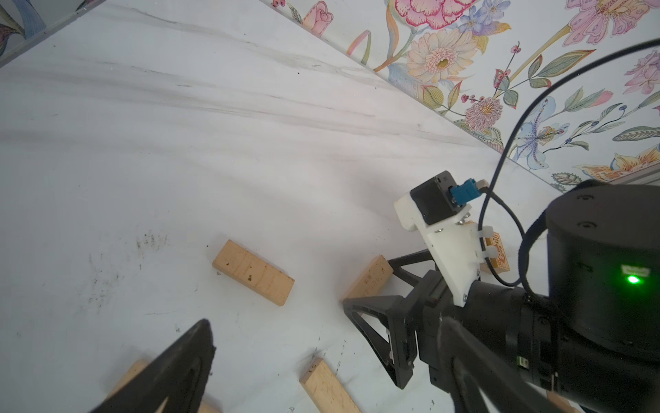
[request] the camera and the plain block @ (328, 388) more than 8.6cm apart?
[reply] yes
[request] Calculate the distance from the plain block @ (328, 388) to the spot at pixel (345, 211). (Unit: cm)
[reply] Looks like 18.0cm.
[request] Kindly provide the distance between the spot at pixel (576, 365) and the spot at pixel (99, 105). (Unit: cm)
[reply] My estimate is 42.9cm.
